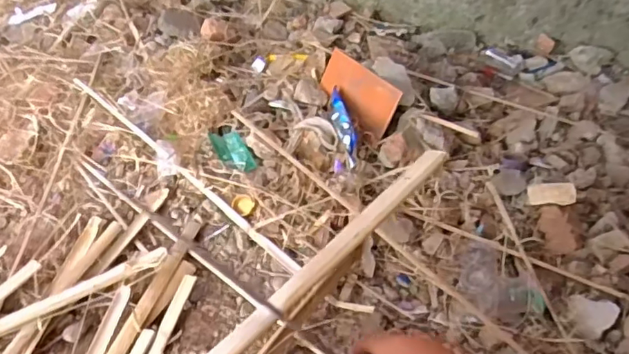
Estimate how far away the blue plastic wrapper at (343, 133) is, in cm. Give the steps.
Endpoints: (339, 90), (348, 167)
Actual span: about 15.1 cm
Span in pixels = sqrt((348 - 339)^2 + (167 - 90)^2) = 78 px
Focal length: about 550 px
Depth = focal length * actual span / span in pixels = 550 * 15.1 / 78 = 106.5 cm
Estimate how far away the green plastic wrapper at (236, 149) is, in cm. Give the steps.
Endpoints: (209, 133), (256, 167)
Actual span: about 11.4 cm
Span in pixels = sqrt((256 - 209)^2 + (167 - 133)^2) = 58 px
Depth = focal length * actual span / span in pixels = 550 * 11.4 / 58 = 108.1 cm
